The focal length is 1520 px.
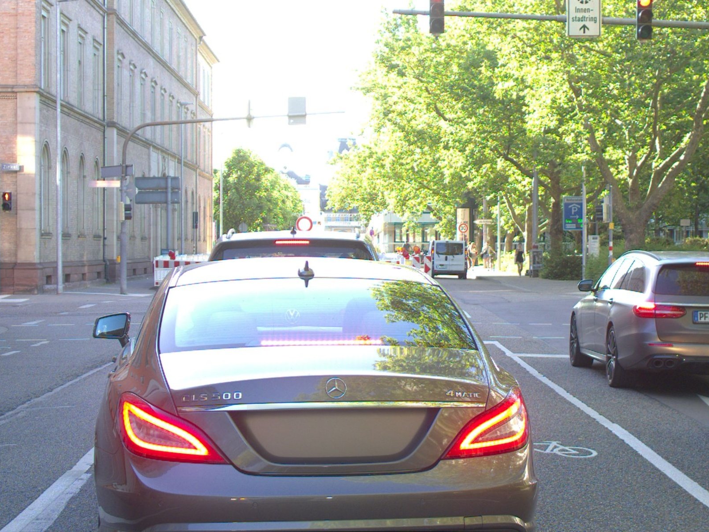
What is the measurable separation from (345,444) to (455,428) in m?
0.42

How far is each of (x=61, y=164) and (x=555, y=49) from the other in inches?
632

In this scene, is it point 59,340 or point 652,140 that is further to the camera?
point 652,140

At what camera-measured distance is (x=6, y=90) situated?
4427 centimetres

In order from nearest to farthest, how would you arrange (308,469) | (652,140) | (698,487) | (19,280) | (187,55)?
(308,469) → (698,487) → (19,280) → (652,140) → (187,55)

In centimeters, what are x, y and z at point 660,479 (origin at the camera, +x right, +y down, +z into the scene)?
(201, 139, 995)

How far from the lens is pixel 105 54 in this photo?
177 ft

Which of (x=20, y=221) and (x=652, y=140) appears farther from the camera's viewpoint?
(x=652, y=140)

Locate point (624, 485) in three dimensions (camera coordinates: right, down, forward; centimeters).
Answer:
(172, 139, 969)

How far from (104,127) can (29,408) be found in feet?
133

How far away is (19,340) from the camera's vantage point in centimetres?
2455

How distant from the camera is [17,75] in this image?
146ft

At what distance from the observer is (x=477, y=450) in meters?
5.83

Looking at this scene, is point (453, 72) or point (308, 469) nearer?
point (308, 469)

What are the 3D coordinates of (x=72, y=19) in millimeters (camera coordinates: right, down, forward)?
(-8290, -7210, 44720)

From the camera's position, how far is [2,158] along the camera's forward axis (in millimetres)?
44583

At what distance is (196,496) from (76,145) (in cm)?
4409

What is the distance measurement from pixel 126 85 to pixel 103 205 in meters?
5.50

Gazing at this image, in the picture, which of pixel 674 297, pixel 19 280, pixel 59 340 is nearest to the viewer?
pixel 674 297

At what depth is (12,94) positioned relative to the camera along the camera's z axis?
4433cm

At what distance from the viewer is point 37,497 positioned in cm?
932

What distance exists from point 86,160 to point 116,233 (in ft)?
21.1

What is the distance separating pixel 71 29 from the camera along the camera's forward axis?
4456 cm
